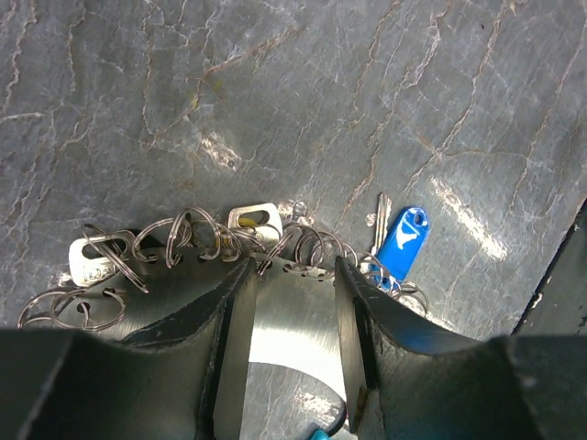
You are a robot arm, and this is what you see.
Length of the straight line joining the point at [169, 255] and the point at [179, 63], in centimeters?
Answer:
About 7.5 centimeters.
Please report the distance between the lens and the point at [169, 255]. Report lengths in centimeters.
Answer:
About 14.3 centimeters.
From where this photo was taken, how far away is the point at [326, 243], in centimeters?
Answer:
About 17.6 centimeters.
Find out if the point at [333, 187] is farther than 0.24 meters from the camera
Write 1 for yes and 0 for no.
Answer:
0
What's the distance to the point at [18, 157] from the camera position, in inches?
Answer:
About 4.8 inches.
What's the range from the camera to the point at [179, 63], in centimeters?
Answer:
About 13.9 centimeters.
